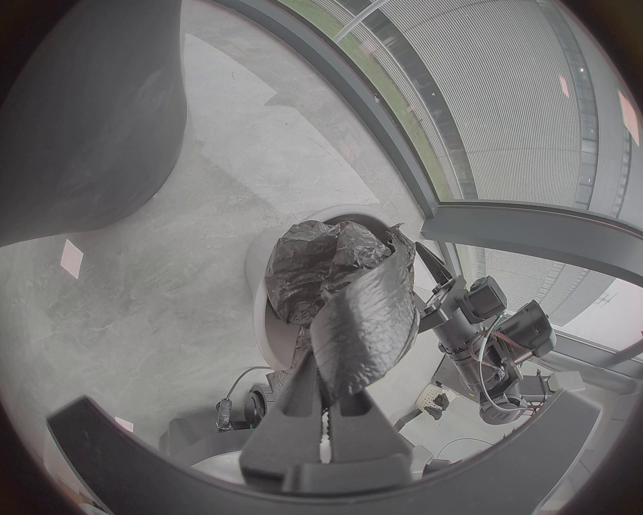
- So how far away from us is point (240, 200) in this picture?
- about 322 mm
- How far away from the viewer does point (341, 160) sit?
- about 426 mm
- Depth estimate for point (406, 220), please.
- about 625 mm
- Verify: point (230, 131) has smaller depth from the camera than point (438, 380).
- yep
- How far away does point (278, 155) sit from the point where this was shot?
- about 341 mm
